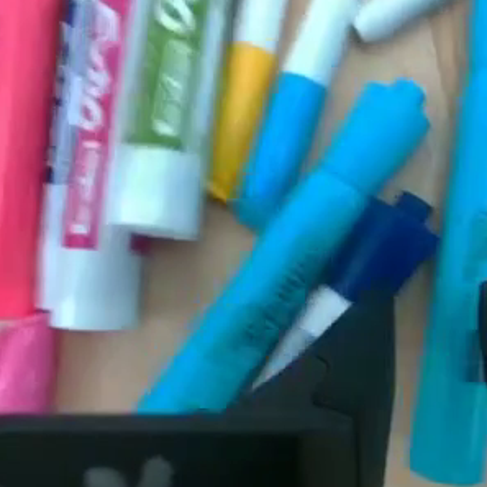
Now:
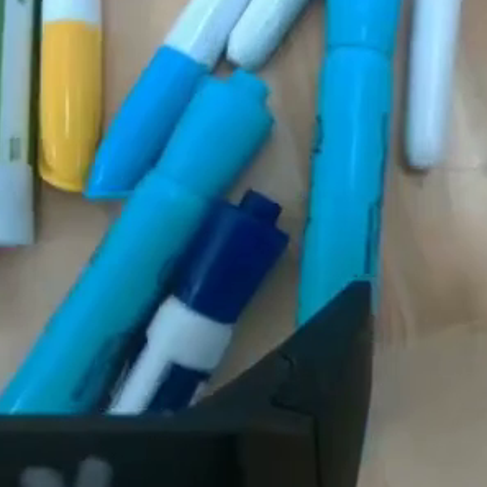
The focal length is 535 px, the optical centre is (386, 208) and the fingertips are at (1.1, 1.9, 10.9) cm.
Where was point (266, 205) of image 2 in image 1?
[418, 206]
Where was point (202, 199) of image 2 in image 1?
[362, 196]
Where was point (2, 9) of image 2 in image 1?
[205, 13]
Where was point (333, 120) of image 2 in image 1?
[472, 136]
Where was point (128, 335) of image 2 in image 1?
[279, 324]
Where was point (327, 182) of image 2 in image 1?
[461, 195]
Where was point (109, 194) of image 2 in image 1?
[258, 204]
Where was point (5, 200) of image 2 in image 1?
[184, 191]
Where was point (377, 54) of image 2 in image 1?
out of view
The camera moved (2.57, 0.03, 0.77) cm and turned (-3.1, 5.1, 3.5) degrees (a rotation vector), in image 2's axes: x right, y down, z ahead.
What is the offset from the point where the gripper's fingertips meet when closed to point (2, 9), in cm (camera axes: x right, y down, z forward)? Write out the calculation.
Same point in image 1: (205, 13)
Lens distortion: small
With the camera's turn undone = (205, 13) rotated by (3.1, -5.1, -3.5) degrees = (132, -15)
Parallax in x = 132 - 2 = 130 px
Pixels from centre = 132 - 386 = -254 px
Depth = (focal length × move right - pixels from centre × move ahead) / parallax = (535 × 2.57 - (-254) × 0.77) / 130 = (1374.95 - (-195.58)) / 130 = 1570.53 / 130 = 12.1 cm
Right of the camera ≈ -8.8 cm
Down from the camera ≈ -4.6 cm
Offset = (right, down, depth) - fingertips = (-8.8, -4.6, 12.1) - (1.1, 1.9, 10.9) = (-9.9, -6.5, 1.2) cm
Would the fingertips close on that exact spot? no
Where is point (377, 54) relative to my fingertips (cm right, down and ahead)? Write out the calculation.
Same point in image 1: out of view, so can't triangulate
Depth by eye ≈ 12.2 cm
Right of the camera = (x - centre x) × depth / focal length = (377 - 386) × 12.2 / 535 = -0.2 cm
Down from the camera = (y - centre y) × depth / focal length = (54 - 208) × 12.2 / 535 = -3.5 cm
Offset = (right, down, depth) - fingertips = (-0.2, -3.5, 12.2) - (1.1, 1.9, 10.9) = (-1.3, -5.4, 1.3) cm
Would the fingertips close on that exact spot? no
